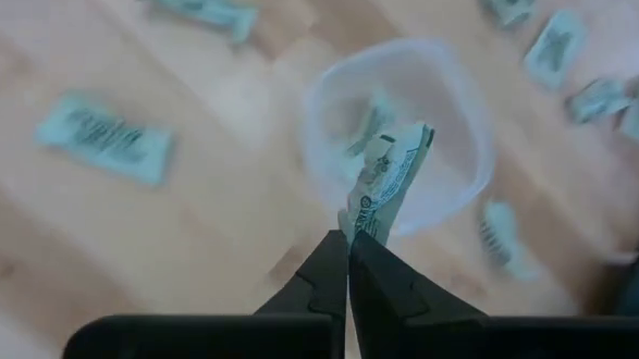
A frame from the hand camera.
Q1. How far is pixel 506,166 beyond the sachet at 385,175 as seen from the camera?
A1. 0.147 m

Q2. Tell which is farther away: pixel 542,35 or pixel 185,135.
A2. pixel 542,35

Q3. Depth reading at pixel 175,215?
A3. 0.182 m

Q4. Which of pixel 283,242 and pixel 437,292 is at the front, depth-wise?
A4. pixel 437,292

